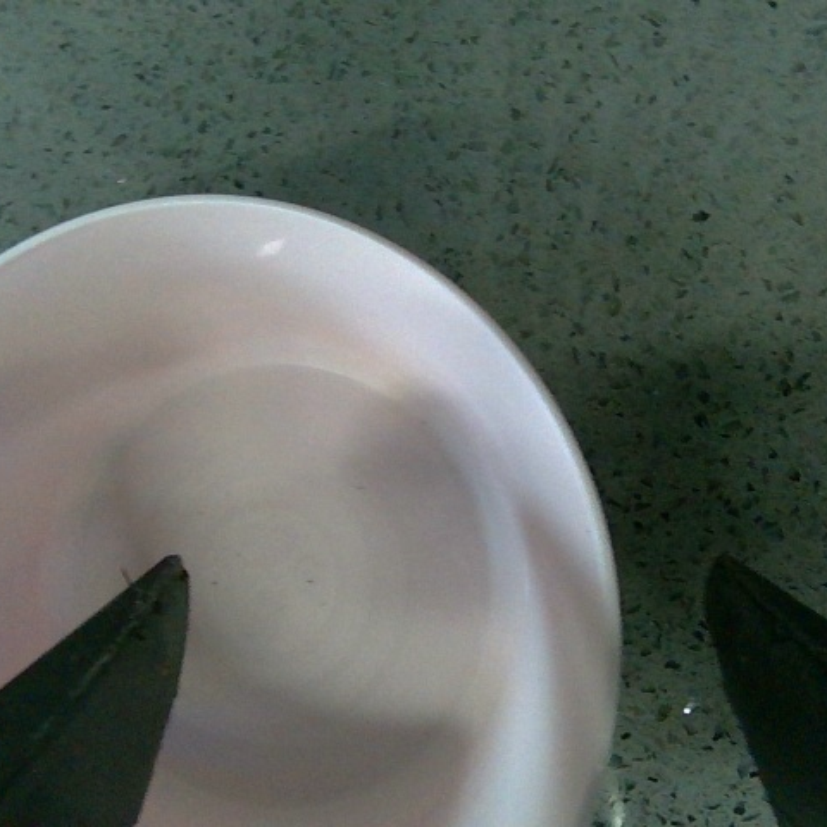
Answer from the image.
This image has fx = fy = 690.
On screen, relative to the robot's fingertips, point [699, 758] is lower.
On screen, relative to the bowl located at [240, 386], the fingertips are lower.
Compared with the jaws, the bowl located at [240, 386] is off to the left.
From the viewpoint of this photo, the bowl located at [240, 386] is 6 inches away.
